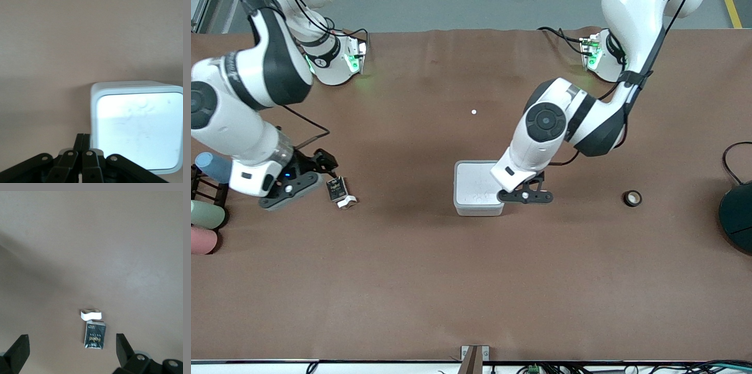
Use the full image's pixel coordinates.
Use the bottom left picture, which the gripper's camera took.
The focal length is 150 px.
Question: Please tell me the depth of the packet at <95, 335> as seen from the camera. Tell me briefly.
Answer: About 40.7 cm.

Question: How much distance lies between the point at <103, 286> and the packet at <95, 335>, point to point? Tell me briefly.
Answer: Straight line: 13.5 cm.

Question: Tell me how far into the scene the point at <56, 239> sits, measured from the camera. Tell me briefly.
Answer: I'd say 40.8 cm.

Question: For this image, determine the depth of the point at <103, 286>. Tell me briefly.
Answer: The depth is 42.3 cm.

